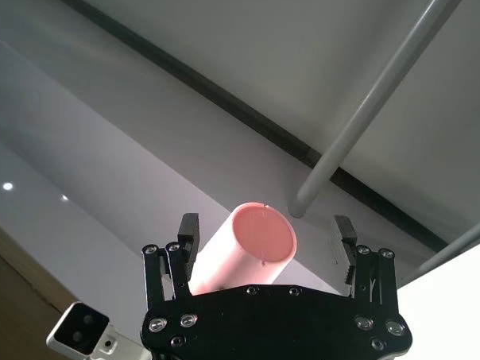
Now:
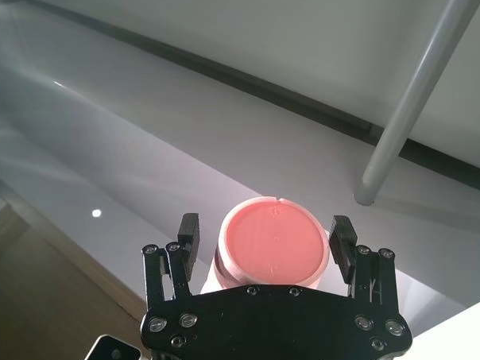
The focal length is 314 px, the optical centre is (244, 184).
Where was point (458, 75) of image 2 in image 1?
[383, 122]
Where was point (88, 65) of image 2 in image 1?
[40, 30]
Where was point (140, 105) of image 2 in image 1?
[96, 86]
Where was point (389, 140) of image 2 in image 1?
[324, 165]
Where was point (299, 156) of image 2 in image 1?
[245, 165]
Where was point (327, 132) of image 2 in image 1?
[272, 147]
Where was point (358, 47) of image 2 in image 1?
[311, 80]
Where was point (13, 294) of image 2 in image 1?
out of view
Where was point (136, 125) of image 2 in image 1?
[90, 105]
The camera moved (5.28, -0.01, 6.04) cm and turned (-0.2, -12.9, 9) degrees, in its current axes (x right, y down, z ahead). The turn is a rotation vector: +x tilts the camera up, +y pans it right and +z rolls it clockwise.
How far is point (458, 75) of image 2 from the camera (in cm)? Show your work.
Match in image 1: (383, 122)
Lens distortion: small
With the camera's turn undone = (383, 122) rotated by (0.2, 12.9, -9) degrees = (465, 82)
Shift in x = 465 - 458 = 7 px, too small to triangulate
Estimated depth ≈ 68.2 cm
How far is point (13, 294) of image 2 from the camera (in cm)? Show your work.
Match in image 1: out of view, so can't triangulate
Estimated depth ≈ 122.6 cm
